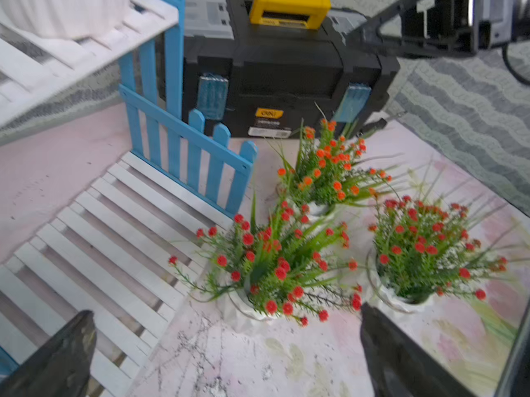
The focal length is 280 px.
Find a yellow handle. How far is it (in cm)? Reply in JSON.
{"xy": [276, 3], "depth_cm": 42.5}
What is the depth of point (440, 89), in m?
0.633
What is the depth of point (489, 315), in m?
0.412
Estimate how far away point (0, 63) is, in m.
0.170
